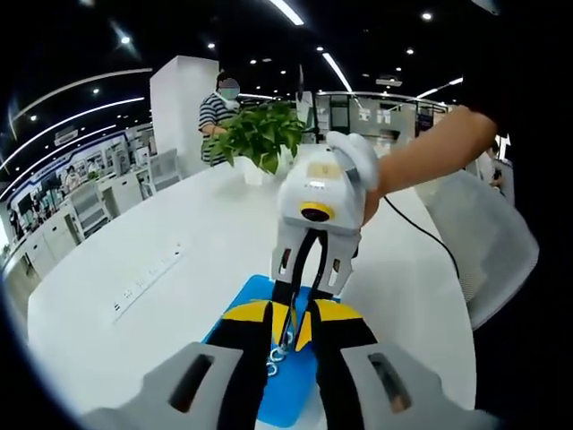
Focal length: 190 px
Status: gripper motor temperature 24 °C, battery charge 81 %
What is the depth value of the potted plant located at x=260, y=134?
58.2 cm.
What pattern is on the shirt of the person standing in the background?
The shirt has horizontal dark and light stripes.
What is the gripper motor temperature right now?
24 °C
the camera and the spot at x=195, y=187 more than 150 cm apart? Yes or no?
No.
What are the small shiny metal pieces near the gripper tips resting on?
A blue mat
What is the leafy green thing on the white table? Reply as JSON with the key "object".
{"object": "potted plant"}
